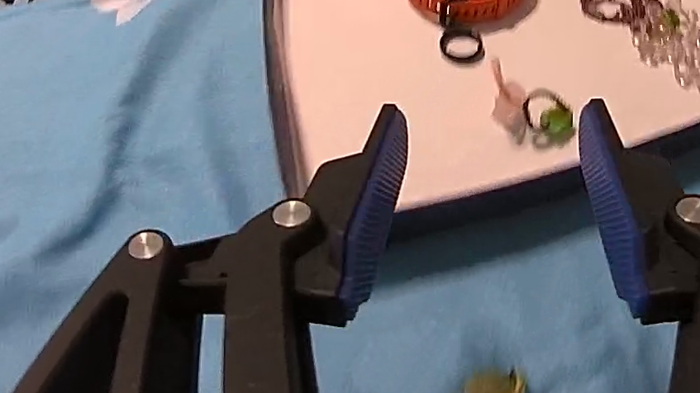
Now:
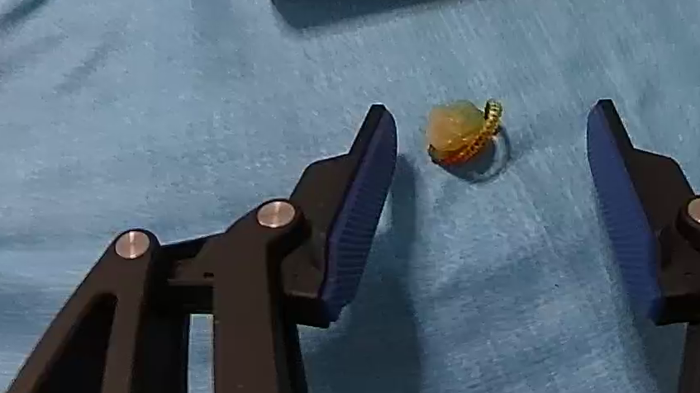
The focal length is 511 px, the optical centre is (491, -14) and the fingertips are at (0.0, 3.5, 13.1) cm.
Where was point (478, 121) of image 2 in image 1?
[505, 388]
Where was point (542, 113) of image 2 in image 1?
[557, 367]
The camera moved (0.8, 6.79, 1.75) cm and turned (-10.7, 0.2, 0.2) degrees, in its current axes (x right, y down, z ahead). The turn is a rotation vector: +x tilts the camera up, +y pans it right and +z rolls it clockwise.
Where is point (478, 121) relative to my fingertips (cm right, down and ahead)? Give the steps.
Same point in image 1: (505, 388)
Lens distortion: too large to triangulate
Depth ≈ 13.3 cm
Right of the camera = (x − centre x) × depth ÷ focal length = (478 − 491) × 13.3 ÷ 511 = -0.3 cm
Down from the camera = (y − centre y) × depth ÷ focal length = (121 − (-14)) × 13.3 ÷ 511 = 3.5 cm
Offset = (right, down, depth) − fingertips = (-0.3, 3.5, 13.3) − (0.0, 3.5, 13.1) = (-0.3, 0.0, 0.2) cm
Would closing now pinch that exact spot? yes
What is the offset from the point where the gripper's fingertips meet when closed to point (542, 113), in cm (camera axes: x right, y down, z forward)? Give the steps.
Same point in image 1: (557, 367)
Lens distortion: too large to triangulate
Depth ≈ 14.6 cm
Right of the camera = (x − centre x) × depth ÷ focal length = (542 − 491) × 14.6 ÷ 511 = 1.5 cm
Down from the camera = (y − centre y) × depth ÷ focal length = (113 − (-14)) × 14.6 ÷ 511 = 3.6 cm
Offset = (right, down, depth) − fingertips = (1.5, 3.6, 14.6) − (0.0, 3.5, 13.1) = (1.5, 0.1, 1.5) cm
Would closing now pinch that exact spot? maybe
